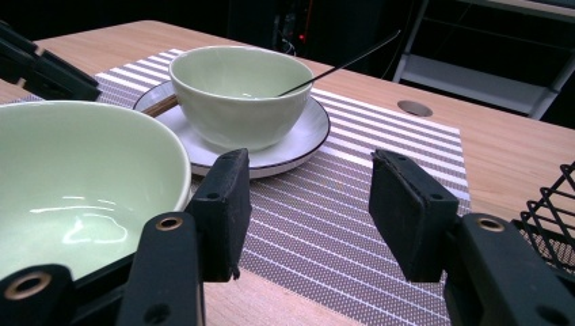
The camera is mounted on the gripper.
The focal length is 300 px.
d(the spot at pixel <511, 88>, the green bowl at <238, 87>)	176.9 cm
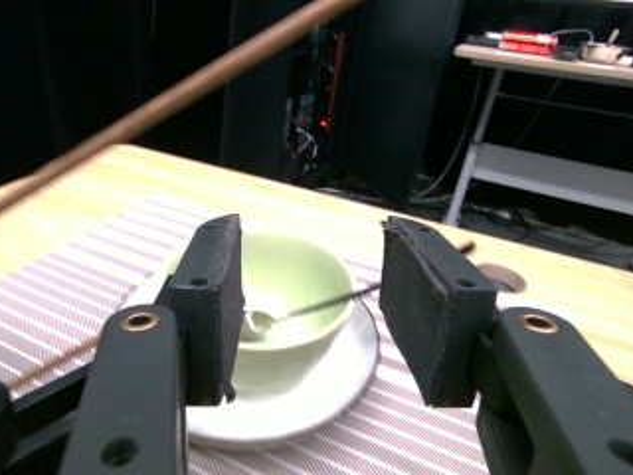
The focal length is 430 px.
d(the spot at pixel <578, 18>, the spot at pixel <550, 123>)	36.5 cm
